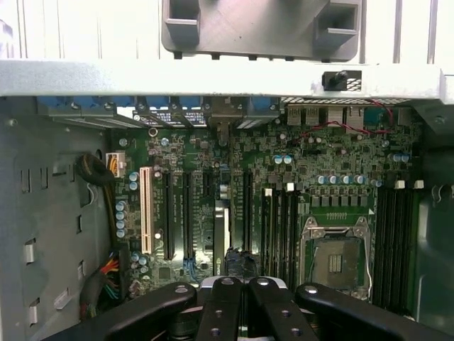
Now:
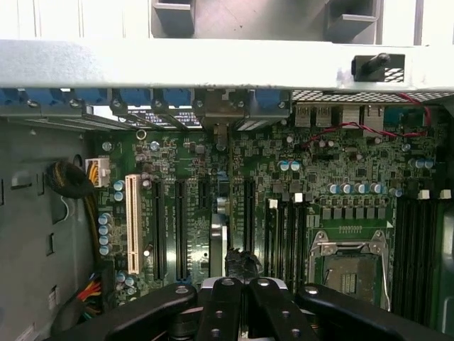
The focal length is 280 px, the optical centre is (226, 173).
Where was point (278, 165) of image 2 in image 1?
[273, 159]
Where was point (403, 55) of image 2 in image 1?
[360, 71]
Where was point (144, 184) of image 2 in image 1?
[155, 175]
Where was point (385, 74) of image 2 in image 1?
[348, 85]
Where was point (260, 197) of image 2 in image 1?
[257, 187]
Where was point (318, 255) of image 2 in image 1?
[308, 238]
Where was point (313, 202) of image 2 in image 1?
[303, 192]
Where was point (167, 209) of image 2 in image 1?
[175, 198]
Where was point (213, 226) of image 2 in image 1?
[216, 209]
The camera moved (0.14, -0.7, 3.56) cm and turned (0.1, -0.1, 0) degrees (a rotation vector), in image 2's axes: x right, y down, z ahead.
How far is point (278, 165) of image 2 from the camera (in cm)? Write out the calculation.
In image 1: (273, 159)
Lens distortion: small
Corrected for the turn = (273, 159) rotated by (-0.1, 0.1, 0) degrees = (273, 159)
Shift in y = 159 - 165 = -6 px, too small to triangulate
Estimated depth ≈ 25.1 cm
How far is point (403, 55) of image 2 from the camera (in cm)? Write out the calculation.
In image 1: (360, 71)
Lens distortion: small
Corrected for the turn = (360, 71) rotated by (-0.1, 0.1, 0) degrees = (361, 71)
Shift in x = 361 - 403 = -42 px
Pixels from centre = 361 - 226 = 135 px
Depth = (focal length × move right - pixels from centre × move ahead) / shift = (280 × 0.14 - 135 × 3.56) / (-42) = (39.2 - 480.6) / (-42) = -441.4 / (-42) = 10.5 cm
